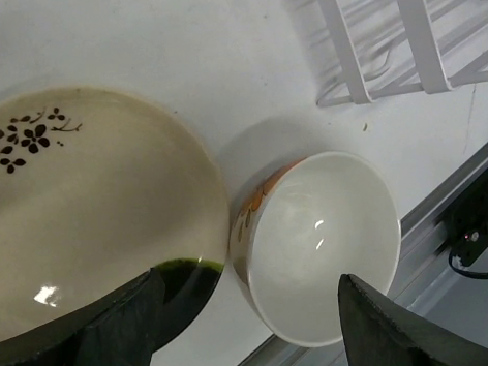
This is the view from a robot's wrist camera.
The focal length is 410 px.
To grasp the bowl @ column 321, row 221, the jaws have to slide right.
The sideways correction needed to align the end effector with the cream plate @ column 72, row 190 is 3.8 inches to the left.
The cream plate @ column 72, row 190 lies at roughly 8.4 inches from the camera.
